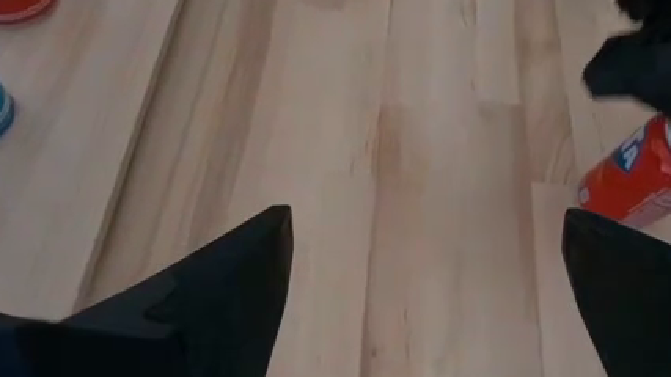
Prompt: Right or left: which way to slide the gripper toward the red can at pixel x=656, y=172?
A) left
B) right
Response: B

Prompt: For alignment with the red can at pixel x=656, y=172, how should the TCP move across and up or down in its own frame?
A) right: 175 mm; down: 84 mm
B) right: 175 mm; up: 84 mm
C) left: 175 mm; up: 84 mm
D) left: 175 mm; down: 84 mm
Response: A

